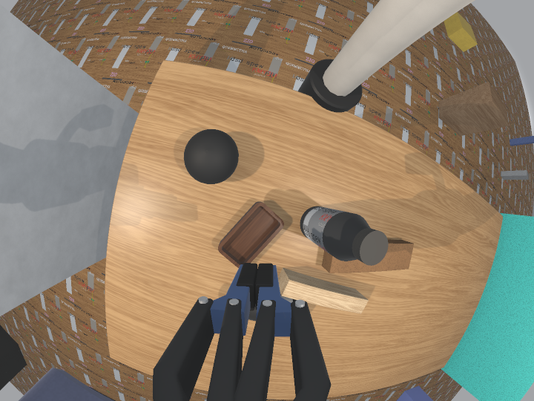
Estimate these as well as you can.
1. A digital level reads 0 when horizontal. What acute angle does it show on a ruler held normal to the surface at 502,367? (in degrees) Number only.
0
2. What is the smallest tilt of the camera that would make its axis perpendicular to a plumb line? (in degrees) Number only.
83
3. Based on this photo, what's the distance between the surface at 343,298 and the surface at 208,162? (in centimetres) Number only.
25
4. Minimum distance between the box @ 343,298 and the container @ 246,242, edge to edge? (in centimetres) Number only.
5
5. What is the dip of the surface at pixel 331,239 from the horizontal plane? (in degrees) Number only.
69
